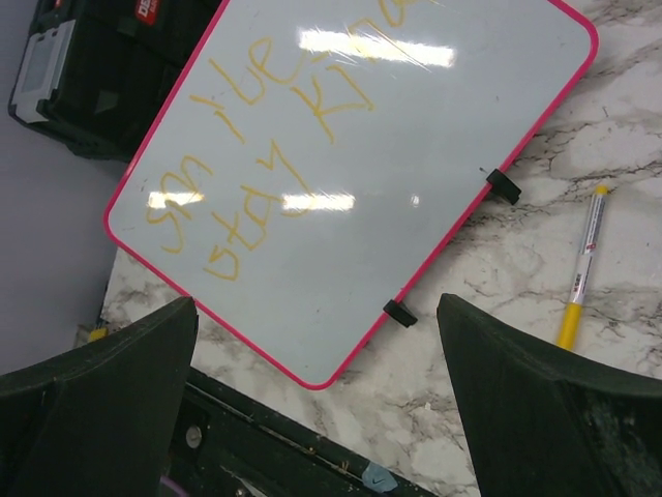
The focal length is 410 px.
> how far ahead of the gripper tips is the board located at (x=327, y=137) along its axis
24.3 cm forward.
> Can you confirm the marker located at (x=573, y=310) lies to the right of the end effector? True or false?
true
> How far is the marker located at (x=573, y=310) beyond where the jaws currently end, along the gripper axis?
9.2 cm along the approach axis.
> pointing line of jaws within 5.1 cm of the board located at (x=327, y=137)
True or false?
false
